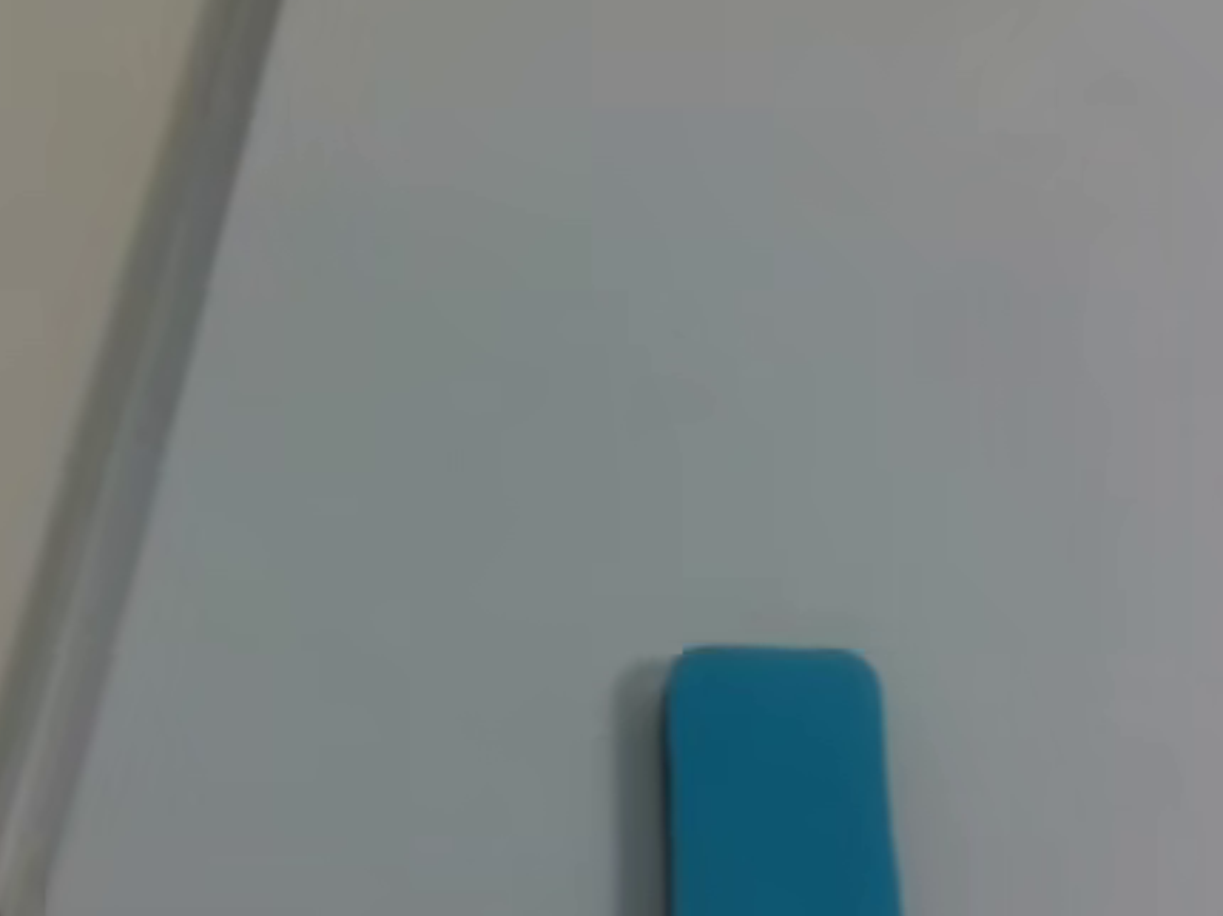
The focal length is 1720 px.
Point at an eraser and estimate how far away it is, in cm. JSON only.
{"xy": [789, 897], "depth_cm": 34.2}
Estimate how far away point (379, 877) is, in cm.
36.4
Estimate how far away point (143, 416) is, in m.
0.430
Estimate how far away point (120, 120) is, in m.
0.488
